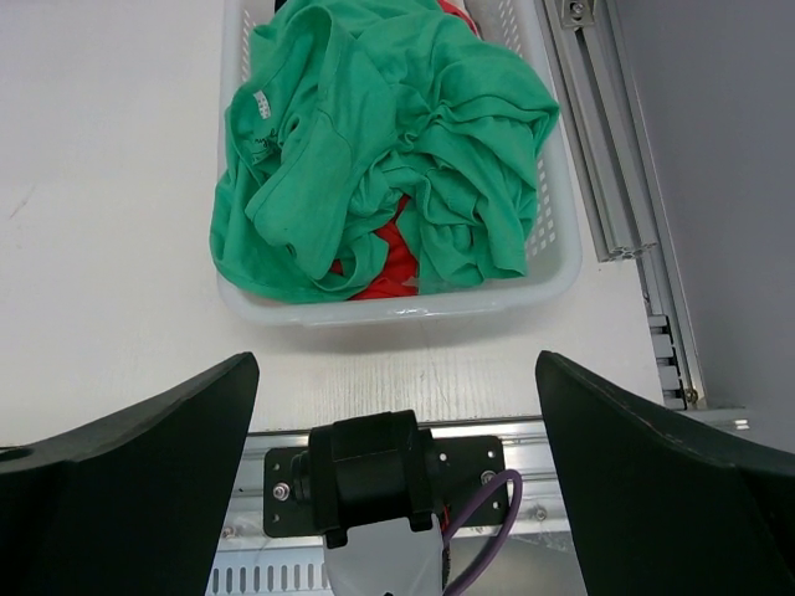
Looking down the gripper's axis, the fingertips are behind the small white tag seen at (261, 102) by 22.6 cm.
To line the gripper up with the black arm mount seen at (373, 478), it needs to move 1.3 cm left.
Only counting the approach direction, the red cloth seen at (396, 267) is forward of the fingertip plane by 18.9 cm.
The remaining forward travel before the fingers are even with the white basket seen at (410, 307) is 12.9 cm.
To be level with the black arm mount seen at (373, 478), the gripper must still advance 1.5 cm.
